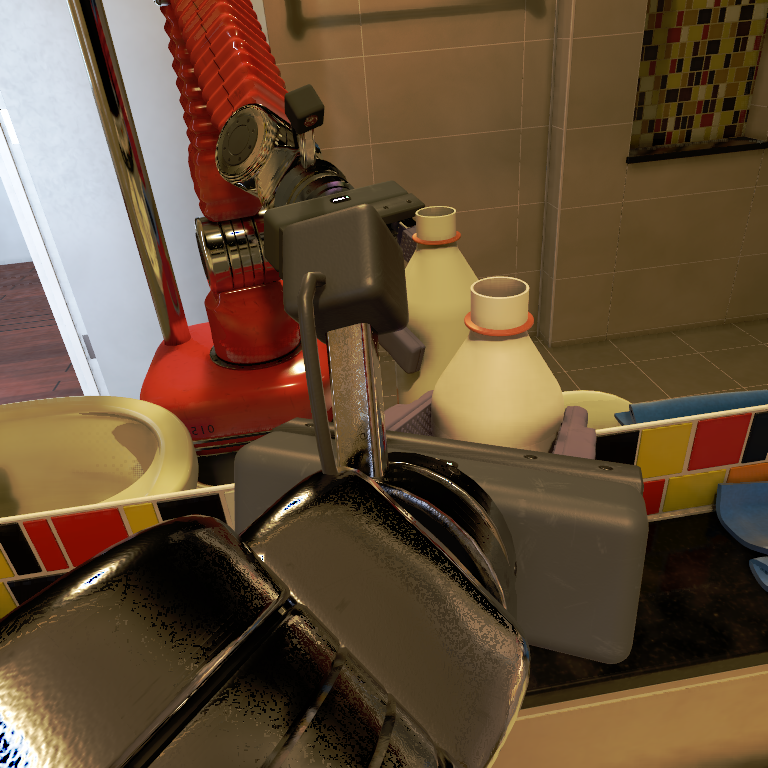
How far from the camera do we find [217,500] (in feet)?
1.344

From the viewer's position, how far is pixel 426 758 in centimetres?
8.2

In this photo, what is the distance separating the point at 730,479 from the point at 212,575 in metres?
0.487

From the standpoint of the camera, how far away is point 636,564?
6.43 inches

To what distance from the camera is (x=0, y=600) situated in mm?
426

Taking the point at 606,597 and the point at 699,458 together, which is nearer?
the point at 606,597

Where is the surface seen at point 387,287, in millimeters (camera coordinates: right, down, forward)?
(1, -21, 135)

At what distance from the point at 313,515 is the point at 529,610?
8.5 centimetres

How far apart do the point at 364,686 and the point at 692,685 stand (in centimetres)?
40.9

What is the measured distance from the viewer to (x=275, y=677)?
0.074 metres

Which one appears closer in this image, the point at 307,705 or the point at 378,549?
the point at 307,705

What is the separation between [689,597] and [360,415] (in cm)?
36.8

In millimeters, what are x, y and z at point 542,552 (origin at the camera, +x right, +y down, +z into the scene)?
(44, 47, 170)

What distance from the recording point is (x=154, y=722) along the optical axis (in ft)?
0.209

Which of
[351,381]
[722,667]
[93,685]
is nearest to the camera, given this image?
[93,685]

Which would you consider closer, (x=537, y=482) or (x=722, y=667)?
(x=537, y=482)

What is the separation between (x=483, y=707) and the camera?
114 mm

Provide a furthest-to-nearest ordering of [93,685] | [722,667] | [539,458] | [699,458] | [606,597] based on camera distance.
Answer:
[699,458] → [722,667] → [539,458] → [606,597] → [93,685]

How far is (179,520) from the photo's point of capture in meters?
0.087

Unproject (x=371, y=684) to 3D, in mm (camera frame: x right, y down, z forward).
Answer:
(-2, 44, 89)

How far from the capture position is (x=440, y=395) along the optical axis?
1.004 ft

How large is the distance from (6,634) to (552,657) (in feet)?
1.246

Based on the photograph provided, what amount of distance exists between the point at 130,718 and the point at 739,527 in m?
0.497
